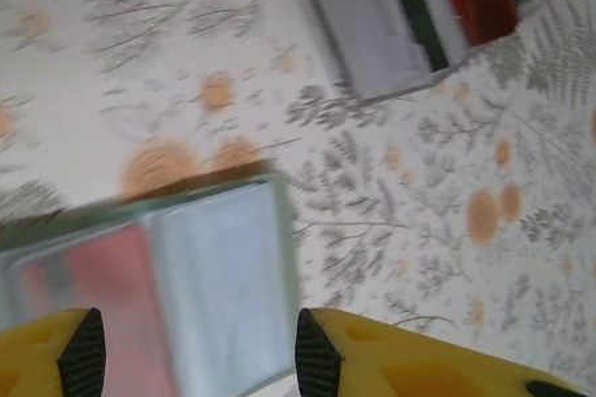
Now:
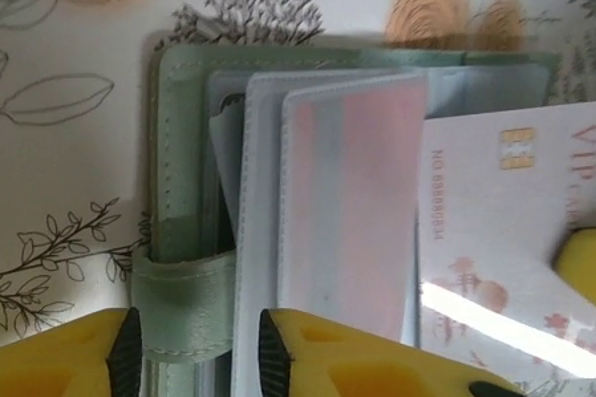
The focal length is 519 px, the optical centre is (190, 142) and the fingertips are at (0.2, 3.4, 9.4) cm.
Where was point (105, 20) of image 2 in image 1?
out of view
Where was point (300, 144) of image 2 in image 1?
[31, 288]
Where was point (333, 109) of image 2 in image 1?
[58, 261]
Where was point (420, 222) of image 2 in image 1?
[165, 310]
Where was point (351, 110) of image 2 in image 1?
[74, 258]
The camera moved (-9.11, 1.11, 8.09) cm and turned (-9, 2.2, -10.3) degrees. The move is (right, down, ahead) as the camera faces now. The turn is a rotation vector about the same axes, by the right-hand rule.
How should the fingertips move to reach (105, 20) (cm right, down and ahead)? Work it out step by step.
Same point in image 1: out of view, so can't triangulate
Estimated depth ≈ 9.5 cm
Right of the camera = (x − centre x) × depth / focal length = (105 − 190) × 9.5 / 519 = -1.6 cm
Down from the camera = (y − centre y) × depth / focal length = (20 − 142) × 9.5 / 519 = -2.2 cm
Offset = (right, down, depth) − fingertips = (-1.6, -2.2, 9.5) − (0.2, 3.4, 9.4) = (-1.8, -5.6, 0.1) cm
Between the fingers? no
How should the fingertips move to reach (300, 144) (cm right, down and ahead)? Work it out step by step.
Same point in image 1: (31, 288)
Lens distortion: small
With the camera's turn undone = (31, 288) rotated by (9, -2.2, 10.3) degrees = (-3, 173)
Disparity in x = -3 − 300 = -303 px
Pixels from centre = -3 − 190 = -193 px
Depth = (focal length × move right − pixels from centre × move ahead) / disparity = (519 × (-9.11) − (-193) × 8.09) / (-303) = (-4728.09 − (-1561.37)) / (-303) = -3166.72 / (-303) = 10.5 cm
Right of the camera = (x − centre x) × depth / focal length = (300 − 190) × 10.5 / 519 = 2.2 cm
Down from the camera = (y − centre y) × depth / focal length = (144 − 142) × 10.5 / 519 = 0.0 cm
Offset = (right, down, depth) − fingertips = (2.2, 0.0, 10.5) − (0.2, 3.4, 9.4) = (2.0, -3.4, 1.1) cm
Between the fingers? no
